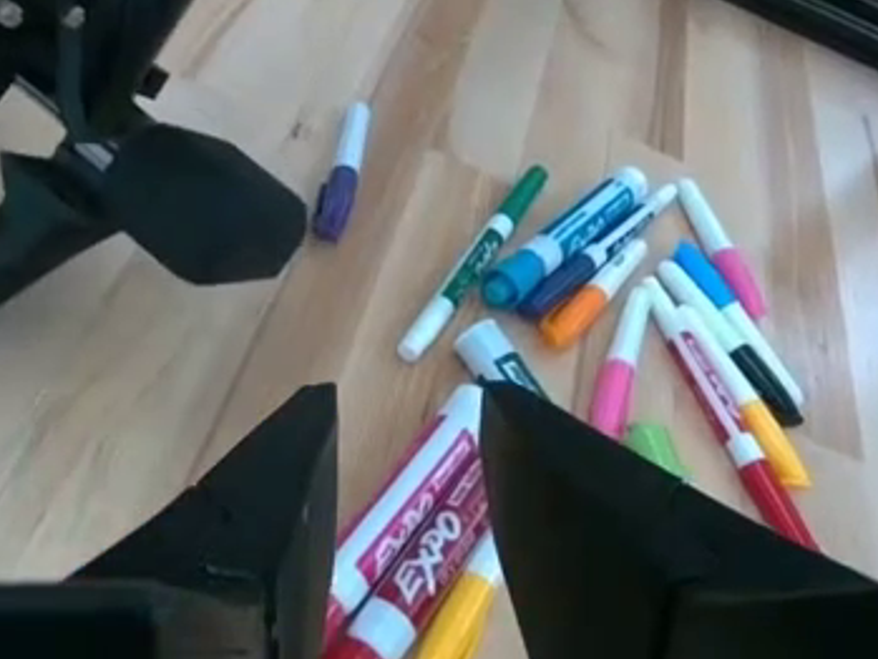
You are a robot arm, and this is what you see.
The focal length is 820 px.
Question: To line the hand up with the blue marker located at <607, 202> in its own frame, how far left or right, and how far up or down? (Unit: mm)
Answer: 110 millimetres to the right and 38 millimetres down

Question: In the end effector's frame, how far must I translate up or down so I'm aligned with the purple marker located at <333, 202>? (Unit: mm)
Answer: 28 millimetres down

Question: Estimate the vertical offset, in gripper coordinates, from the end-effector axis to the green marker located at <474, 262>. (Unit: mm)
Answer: 52 millimetres down

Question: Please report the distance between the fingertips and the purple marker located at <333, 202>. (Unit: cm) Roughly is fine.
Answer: 23 centimetres

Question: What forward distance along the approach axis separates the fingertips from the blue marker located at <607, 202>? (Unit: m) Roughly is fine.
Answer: 0.27 metres

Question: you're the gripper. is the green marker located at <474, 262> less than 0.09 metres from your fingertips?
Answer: no

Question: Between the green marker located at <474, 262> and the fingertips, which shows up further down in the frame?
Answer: the fingertips

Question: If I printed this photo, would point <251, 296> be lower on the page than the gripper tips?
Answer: no

